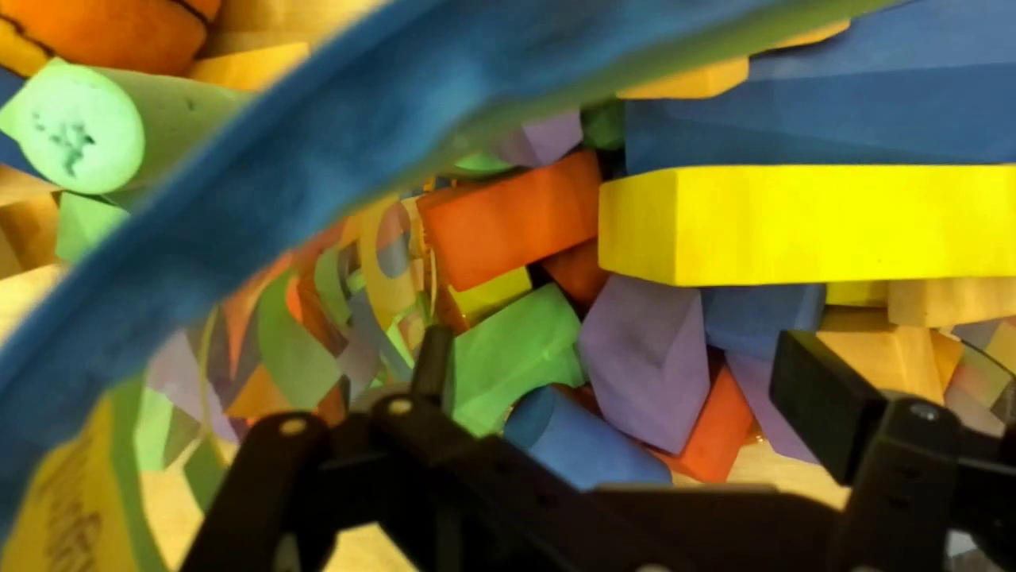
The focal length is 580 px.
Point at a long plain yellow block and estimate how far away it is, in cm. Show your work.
Location: (793, 227)
Endpoints: (807, 166), (807, 283)
Span in pixels = 283 − 166 = 117 px
Real span ≈ 3.7 cm
Depth = focal length × real span / span in pixels = 580 × 3.7 / 117 = 18.3 cm
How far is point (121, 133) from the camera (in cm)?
17.7
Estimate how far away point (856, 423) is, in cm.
12.4
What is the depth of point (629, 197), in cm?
21.4
